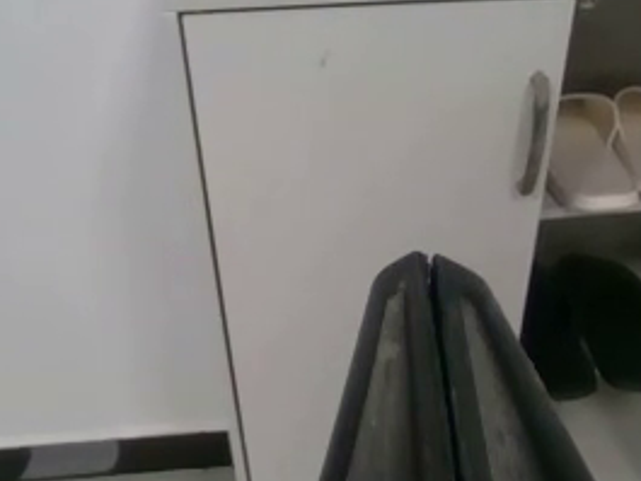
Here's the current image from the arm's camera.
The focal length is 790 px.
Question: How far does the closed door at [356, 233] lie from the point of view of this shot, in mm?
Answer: 632 mm.

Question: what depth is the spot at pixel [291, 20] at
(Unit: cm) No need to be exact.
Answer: 54 cm.

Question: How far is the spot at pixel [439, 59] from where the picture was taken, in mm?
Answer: 560 mm.

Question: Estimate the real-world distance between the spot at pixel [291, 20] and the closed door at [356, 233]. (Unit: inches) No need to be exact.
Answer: 7 in.

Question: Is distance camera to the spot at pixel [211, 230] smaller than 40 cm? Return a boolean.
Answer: False

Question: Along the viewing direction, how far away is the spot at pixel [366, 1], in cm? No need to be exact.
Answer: 53 cm.

